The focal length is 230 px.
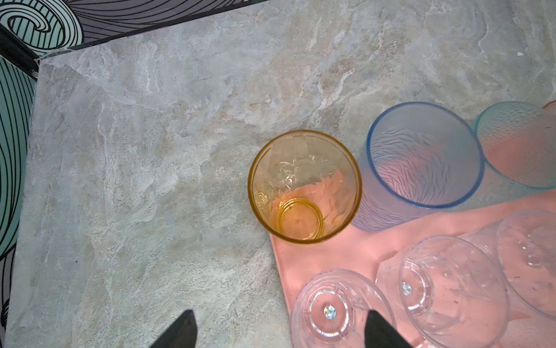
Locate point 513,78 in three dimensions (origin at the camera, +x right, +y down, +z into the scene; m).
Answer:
(0.367, -0.139, 0.361)

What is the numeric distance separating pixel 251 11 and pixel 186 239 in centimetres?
40.7

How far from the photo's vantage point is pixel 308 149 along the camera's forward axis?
185 millimetres

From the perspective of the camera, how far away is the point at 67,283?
297 millimetres

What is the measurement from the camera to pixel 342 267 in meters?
0.28

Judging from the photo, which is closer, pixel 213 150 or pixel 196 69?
pixel 213 150

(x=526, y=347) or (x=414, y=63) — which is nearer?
(x=526, y=347)

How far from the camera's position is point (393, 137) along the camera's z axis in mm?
183

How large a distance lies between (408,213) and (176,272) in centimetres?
27.3

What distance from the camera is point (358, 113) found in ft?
1.18

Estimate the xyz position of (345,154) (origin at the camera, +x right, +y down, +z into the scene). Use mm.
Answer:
(51, -13, 175)

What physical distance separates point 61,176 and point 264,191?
1.172 ft

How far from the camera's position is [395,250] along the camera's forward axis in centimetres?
27.9

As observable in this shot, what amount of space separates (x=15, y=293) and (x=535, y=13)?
2.918ft

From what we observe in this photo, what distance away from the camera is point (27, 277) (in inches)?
11.95

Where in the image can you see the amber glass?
(304, 188)

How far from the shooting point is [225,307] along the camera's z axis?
27.2 cm
